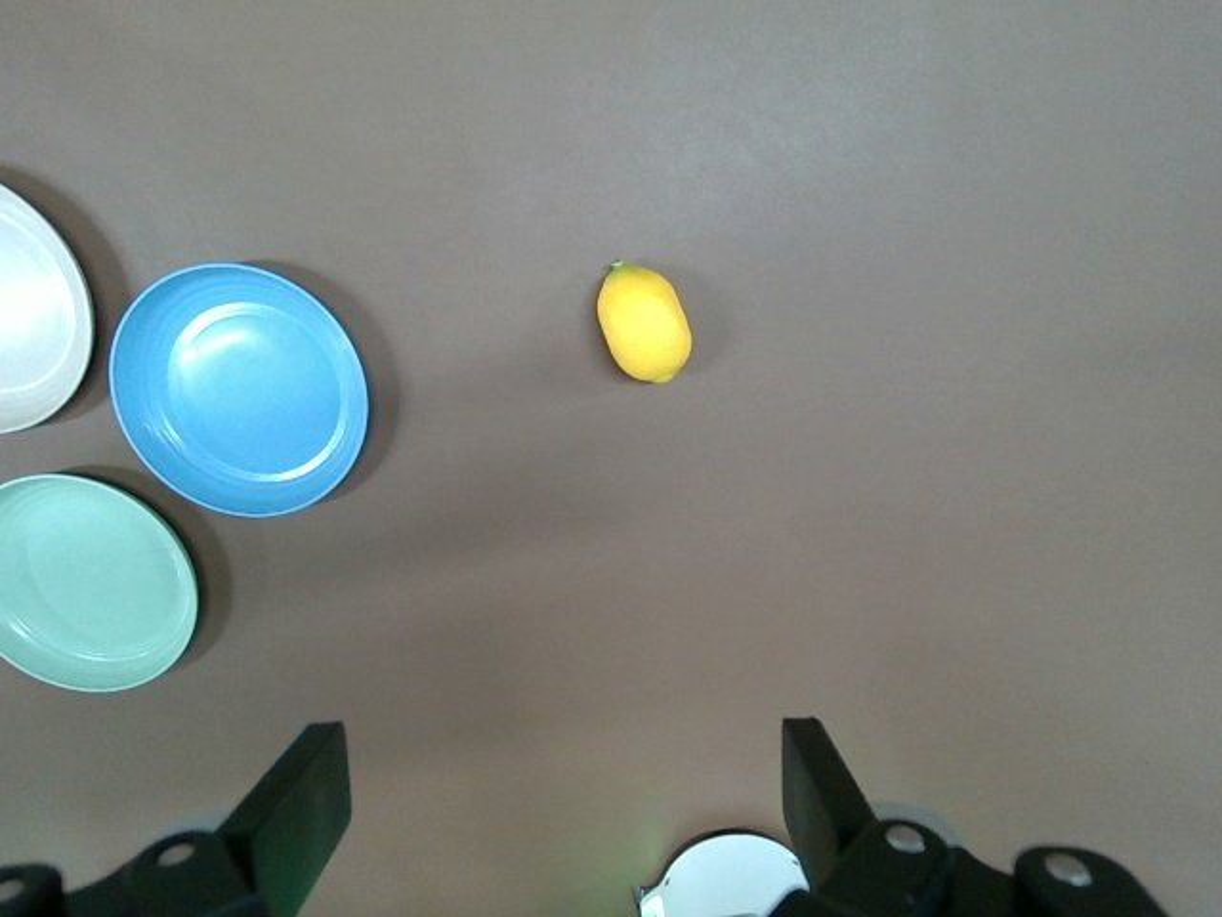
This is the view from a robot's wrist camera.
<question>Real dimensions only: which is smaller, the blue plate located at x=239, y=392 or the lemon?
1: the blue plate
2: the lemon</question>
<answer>2</answer>
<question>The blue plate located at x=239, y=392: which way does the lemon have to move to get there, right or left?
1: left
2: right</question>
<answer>1</answer>
